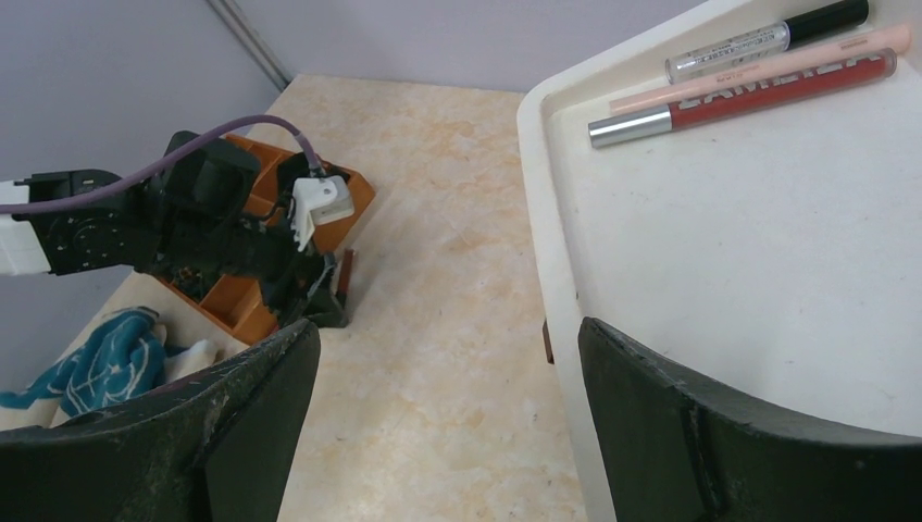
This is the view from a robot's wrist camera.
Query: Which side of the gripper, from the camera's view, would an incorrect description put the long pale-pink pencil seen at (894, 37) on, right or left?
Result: left
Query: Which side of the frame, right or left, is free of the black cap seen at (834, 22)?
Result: left
